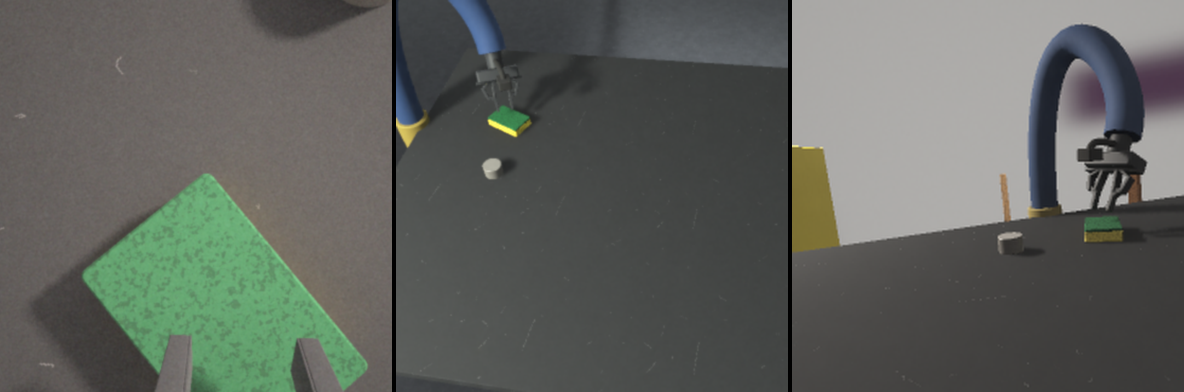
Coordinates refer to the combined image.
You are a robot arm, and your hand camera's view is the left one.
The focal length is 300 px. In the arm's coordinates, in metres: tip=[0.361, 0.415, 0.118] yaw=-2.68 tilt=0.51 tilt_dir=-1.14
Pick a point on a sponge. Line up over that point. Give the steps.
Sponge: at (225, 314)
Spot straight below the gripper: (235, 331)
Offset right in the image ≈ -0.004 m
Offset up in the image ≈ 0.006 m
Image right, in the arm's axes = (cos(yaw), sin(yaw)) = (cos(-2.68), sin(-2.68)) = (-0.895, -0.445)
Image up, in the arm's axes = (-sin(yaw), cos(yaw)) = (0.445, -0.895)
Move = offset right × image right + offset up × image up = -0.004 × (-0.895, -0.445) + 0.006 × (0.445, -0.895) = (0.006, -0.004) m
Target = tip + move = (0.361, 0.415) + (0.006, -0.004) = (0.367, 0.411) m
Distance to move = √(0.006² + (-0.004)²) = 0.007 m
Lined up already (within 0.02 m)? 0.007 < 0.02, so yes
